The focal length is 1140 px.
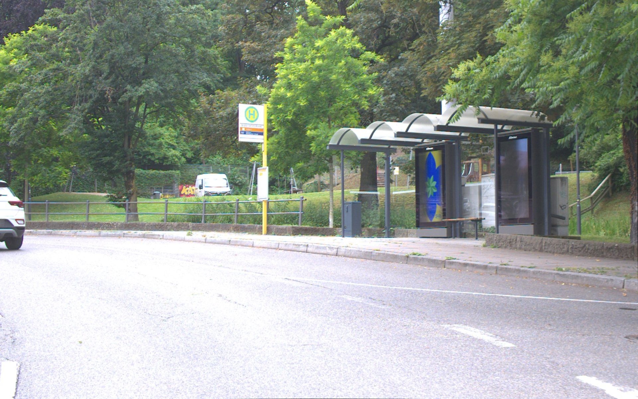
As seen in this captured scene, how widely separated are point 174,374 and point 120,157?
30.3 meters

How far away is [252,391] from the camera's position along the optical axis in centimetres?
852

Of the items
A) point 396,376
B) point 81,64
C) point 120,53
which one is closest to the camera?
point 396,376

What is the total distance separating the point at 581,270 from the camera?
17.1 m

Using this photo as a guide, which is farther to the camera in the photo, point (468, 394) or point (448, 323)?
point (448, 323)

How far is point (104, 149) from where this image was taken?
3939 centimetres

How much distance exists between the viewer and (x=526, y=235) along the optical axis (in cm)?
2206

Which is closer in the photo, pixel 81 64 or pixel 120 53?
pixel 120 53

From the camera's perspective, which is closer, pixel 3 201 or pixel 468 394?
pixel 468 394

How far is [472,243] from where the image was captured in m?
23.7

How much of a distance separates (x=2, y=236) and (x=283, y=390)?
16.1m

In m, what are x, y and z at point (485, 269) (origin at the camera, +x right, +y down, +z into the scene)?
(2.72, 1.18, 18.33)

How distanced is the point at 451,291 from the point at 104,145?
2552 cm

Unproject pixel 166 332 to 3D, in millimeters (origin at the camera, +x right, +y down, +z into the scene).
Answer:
(-1508, 1368, 11442)

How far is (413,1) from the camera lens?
71.8 ft

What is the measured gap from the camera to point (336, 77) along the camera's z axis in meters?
34.1

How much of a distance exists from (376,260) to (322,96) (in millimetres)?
14241

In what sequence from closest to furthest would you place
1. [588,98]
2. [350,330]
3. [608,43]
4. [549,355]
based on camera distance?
[549,355] < [350,330] < [608,43] < [588,98]

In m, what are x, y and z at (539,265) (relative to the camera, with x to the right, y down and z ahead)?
(3.56, 1.11, 18.18)

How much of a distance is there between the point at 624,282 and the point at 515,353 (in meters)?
6.17

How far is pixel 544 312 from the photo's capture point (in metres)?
13.1

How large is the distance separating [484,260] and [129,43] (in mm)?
24199

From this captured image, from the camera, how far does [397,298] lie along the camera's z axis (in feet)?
47.6
